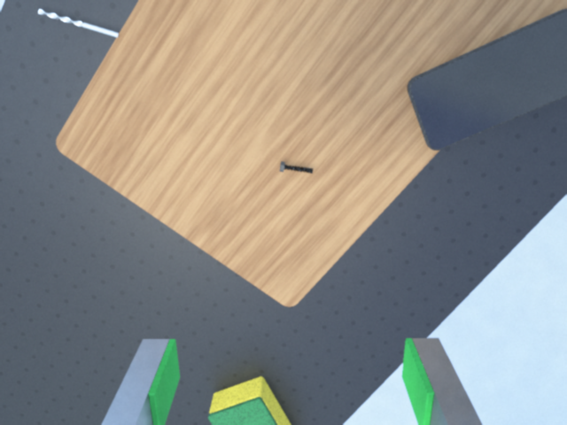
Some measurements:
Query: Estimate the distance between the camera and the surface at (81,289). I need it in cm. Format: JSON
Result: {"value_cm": 50.7}
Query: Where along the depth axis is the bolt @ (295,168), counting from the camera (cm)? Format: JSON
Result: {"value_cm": 44.1}
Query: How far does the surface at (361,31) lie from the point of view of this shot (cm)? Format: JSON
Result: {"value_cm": 40.2}
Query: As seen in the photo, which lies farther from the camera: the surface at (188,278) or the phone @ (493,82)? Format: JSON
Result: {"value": "surface at (188,278)"}
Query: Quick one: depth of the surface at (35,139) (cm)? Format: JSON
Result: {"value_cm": 44.8}
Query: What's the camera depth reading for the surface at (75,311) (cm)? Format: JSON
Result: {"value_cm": 51.8}
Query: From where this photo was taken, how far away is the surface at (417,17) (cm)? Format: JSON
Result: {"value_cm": 39.7}
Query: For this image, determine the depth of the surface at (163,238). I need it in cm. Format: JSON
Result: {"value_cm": 48.3}
